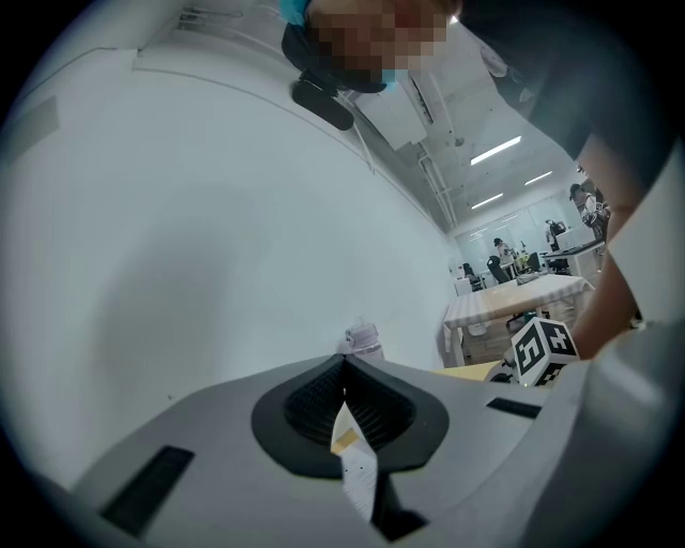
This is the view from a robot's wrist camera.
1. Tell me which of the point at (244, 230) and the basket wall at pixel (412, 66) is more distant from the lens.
No basket wall in view, so I can't say.
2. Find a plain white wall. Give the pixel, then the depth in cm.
(213, 268), 27cm
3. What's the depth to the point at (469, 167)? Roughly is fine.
277cm
